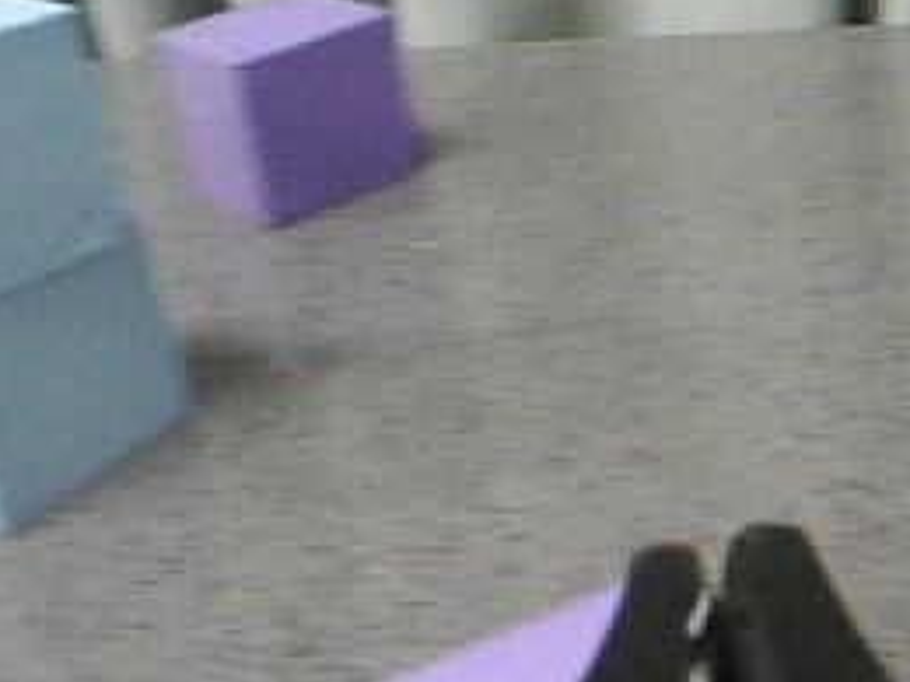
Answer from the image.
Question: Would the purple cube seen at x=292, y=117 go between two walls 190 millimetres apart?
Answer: Yes.

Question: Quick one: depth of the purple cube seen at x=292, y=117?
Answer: 57.3 centimetres.

